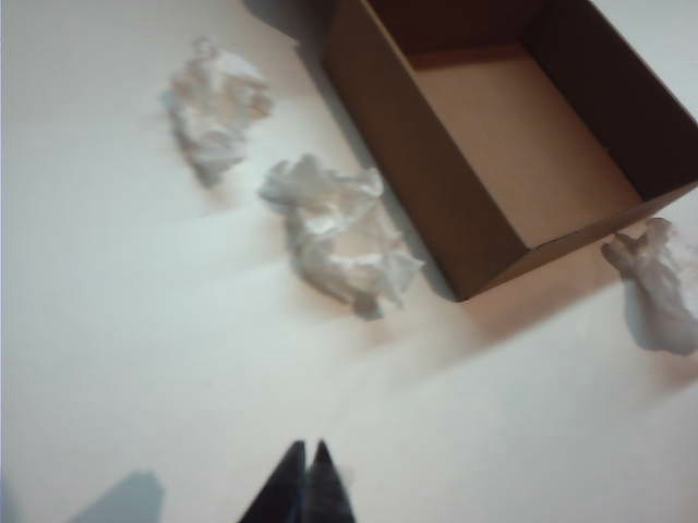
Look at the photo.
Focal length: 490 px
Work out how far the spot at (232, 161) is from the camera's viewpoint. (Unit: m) 0.244 m.
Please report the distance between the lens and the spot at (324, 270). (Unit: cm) 24.1 cm.
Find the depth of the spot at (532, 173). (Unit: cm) 34.5 cm.
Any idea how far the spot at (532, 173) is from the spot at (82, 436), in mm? 303 mm.
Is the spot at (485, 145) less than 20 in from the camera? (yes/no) Yes.
